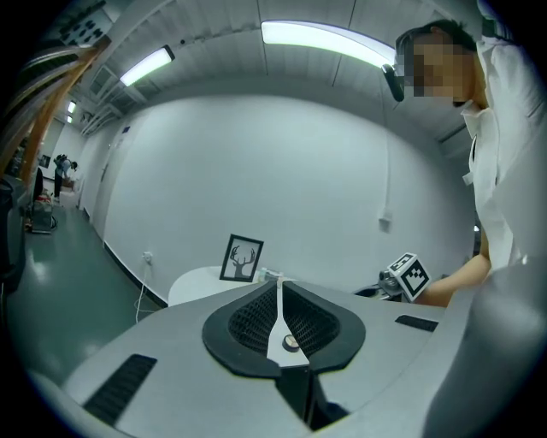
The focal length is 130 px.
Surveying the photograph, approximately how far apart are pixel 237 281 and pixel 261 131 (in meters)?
1.043

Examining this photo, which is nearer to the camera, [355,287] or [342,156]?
[355,287]

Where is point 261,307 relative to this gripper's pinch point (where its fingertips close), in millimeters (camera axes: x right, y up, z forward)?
(-19, -10, -29)

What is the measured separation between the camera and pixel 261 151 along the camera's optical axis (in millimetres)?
882

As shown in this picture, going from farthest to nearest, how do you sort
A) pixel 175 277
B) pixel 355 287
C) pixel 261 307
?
pixel 175 277, pixel 355 287, pixel 261 307

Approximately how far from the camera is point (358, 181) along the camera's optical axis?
2.673 ft

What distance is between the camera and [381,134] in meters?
0.846

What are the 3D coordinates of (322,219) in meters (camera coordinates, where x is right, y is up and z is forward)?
(0.293, -0.008, 0.804)

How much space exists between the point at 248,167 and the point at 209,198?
0.360 metres

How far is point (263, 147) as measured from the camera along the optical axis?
88.6 cm

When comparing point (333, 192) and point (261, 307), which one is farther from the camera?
point (333, 192)

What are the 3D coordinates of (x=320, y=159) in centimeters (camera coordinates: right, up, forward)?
(30.6, 41.8, 84.8)

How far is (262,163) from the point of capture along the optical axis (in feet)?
2.854

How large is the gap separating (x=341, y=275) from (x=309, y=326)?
33.73 inches

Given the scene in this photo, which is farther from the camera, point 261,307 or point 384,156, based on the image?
point 384,156

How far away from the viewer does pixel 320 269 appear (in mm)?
772

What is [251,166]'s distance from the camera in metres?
0.874

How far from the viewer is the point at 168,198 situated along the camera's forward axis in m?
0.899

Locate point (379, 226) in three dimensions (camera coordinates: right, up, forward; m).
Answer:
(0.728, -0.058, 0.774)

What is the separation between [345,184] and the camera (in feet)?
2.685

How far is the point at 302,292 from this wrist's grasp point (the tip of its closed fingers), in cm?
2.7

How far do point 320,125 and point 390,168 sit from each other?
2.198 ft

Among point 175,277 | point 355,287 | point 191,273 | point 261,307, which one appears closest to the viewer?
point 261,307

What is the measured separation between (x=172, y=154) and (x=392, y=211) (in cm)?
195.1

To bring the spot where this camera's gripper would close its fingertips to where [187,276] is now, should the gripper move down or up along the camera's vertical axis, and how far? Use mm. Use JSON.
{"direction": "down", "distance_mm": 168}

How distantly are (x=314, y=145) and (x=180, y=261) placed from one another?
52.80 inches

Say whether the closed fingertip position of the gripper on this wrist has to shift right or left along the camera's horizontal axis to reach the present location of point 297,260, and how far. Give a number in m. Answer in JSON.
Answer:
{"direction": "right", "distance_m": 0.123}
